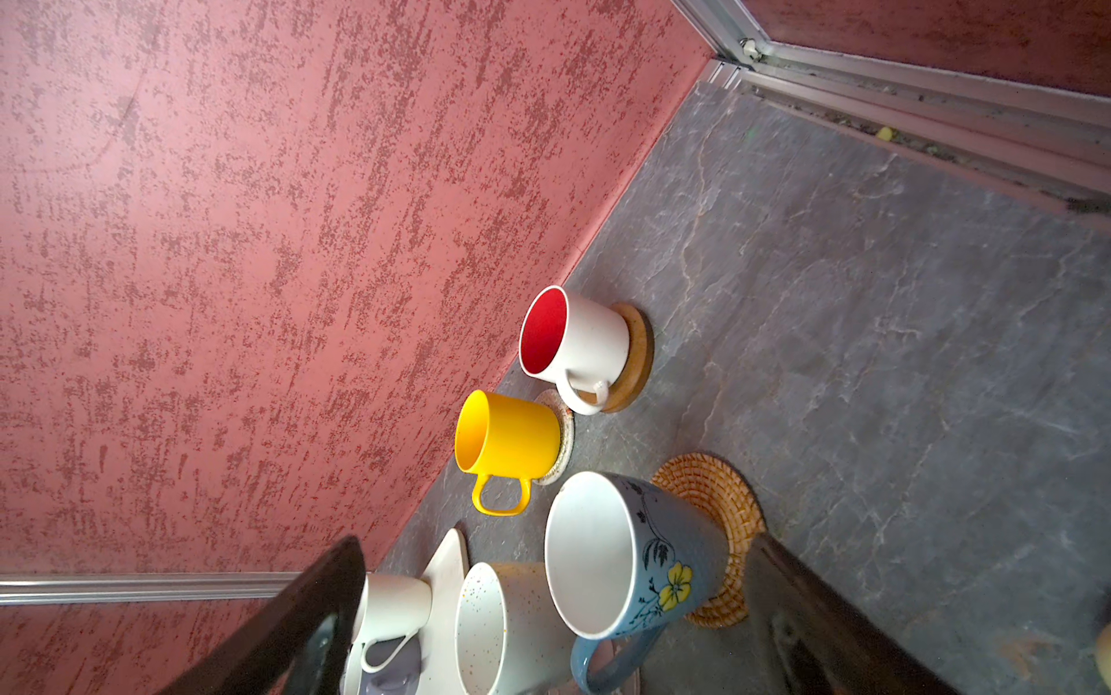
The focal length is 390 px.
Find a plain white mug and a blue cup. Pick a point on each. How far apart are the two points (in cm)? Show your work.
Plain white mug: at (573, 346), depth: about 34.1 cm
Blue cup: at (634, 551), depth: about 19.7 cm
Difference across the image: about 9.7 cm
Depth difference = 34.1 - 19.7 = 14.4 cm
Straight-line distance = sqrt(difference across the image^2 + depth difference^2) = sqrt(9.7^2 + 14.4^2) = 17.4 cm
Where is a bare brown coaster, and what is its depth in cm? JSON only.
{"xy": [696, 476], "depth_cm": 29.7}
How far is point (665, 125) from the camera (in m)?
0.459
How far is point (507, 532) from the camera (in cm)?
49.8
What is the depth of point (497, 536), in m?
0.515
